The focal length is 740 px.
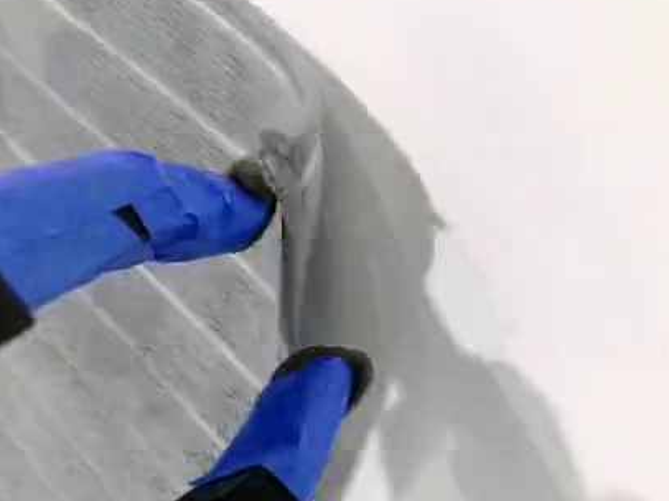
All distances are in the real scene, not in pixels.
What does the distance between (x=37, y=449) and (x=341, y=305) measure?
0.165 metres

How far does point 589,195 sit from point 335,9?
0.074 m

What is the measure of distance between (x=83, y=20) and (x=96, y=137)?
32 millimetres

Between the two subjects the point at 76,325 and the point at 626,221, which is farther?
the point at 76,325

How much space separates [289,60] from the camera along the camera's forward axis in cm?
17.6

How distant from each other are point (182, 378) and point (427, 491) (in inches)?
3.38

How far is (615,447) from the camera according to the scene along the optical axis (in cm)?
14.6

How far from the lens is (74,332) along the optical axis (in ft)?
0.849

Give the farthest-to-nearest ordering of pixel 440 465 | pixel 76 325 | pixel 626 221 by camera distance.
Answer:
pixel 76 325 > pixel 440 465 > pixel 626 221

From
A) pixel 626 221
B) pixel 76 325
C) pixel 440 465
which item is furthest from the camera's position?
pixel 76 325

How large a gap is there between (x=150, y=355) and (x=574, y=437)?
0.443 feet

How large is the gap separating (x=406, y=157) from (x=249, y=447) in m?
0.080

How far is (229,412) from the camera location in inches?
8.44

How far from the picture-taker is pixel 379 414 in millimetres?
185

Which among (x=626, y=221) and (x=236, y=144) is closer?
(x=626, y=221)

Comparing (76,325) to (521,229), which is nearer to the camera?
(521,229)

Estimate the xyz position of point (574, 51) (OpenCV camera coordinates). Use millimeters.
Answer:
(46, -38, 142)

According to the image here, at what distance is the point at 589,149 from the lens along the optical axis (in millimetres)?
143

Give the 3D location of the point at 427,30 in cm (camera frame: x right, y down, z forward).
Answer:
(2.0, -4.7, 16.2)

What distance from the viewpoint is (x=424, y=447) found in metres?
0.177

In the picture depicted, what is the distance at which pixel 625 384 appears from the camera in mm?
143

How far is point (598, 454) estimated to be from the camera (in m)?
0.148

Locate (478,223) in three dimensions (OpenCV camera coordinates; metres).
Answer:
(0.031, -0.006, 0.160)
